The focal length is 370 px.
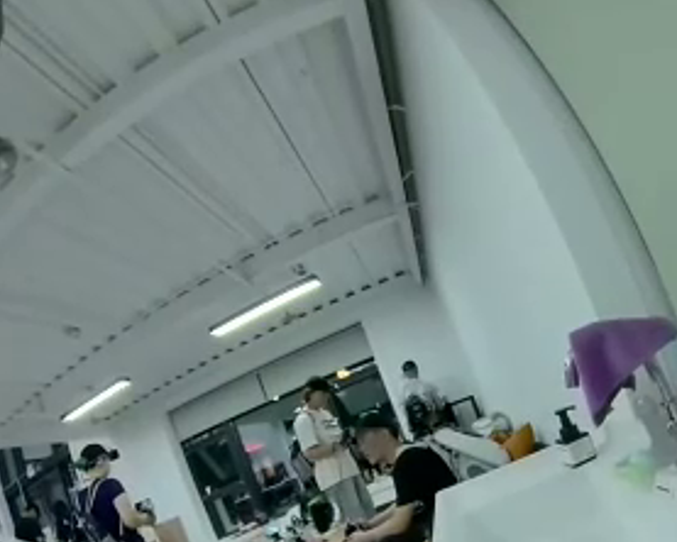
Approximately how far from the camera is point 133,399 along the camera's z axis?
174.50 inches

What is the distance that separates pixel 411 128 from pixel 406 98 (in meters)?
0.224

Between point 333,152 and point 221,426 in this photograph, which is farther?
point 221,426

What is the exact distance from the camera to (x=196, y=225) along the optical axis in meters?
2.941

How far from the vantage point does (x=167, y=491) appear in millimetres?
3843

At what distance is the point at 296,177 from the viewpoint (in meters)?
2.822

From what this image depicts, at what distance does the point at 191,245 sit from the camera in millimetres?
3114

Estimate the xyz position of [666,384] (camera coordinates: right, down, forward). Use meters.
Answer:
(0.436, 0.122, 0.354)

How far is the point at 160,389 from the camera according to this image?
14.398 feet

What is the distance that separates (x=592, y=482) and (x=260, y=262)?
10.812ft

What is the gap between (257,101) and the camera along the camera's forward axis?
2.159m

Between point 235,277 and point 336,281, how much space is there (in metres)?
1.096

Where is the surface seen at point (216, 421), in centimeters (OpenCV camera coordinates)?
(-144.0, 156.8, 402.0)

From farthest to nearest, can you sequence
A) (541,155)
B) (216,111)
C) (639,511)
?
1. (216,111)
2. (541,155)
3. (639,511)

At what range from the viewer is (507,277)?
4.335 ft

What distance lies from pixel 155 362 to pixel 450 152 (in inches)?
163.13

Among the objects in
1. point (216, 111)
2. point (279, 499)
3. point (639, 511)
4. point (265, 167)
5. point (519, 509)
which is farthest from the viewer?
point (279, 499)

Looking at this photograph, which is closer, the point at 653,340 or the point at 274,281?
the point at 653,340

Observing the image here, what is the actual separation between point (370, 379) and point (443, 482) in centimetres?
234.7

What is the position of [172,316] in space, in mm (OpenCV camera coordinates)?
(-1617, 358, 3706)

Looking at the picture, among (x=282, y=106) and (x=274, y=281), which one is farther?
(x=274, y=281)

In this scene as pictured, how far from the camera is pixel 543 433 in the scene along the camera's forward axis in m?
1.402

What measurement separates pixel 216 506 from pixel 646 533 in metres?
4.360
